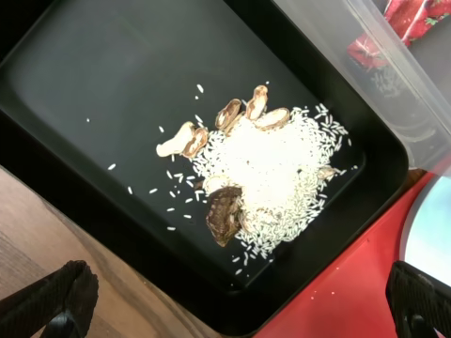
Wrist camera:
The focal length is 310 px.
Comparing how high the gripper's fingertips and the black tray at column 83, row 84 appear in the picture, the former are lower.
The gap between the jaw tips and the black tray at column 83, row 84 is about 19 centimeters.
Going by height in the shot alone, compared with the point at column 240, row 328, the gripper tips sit higher.
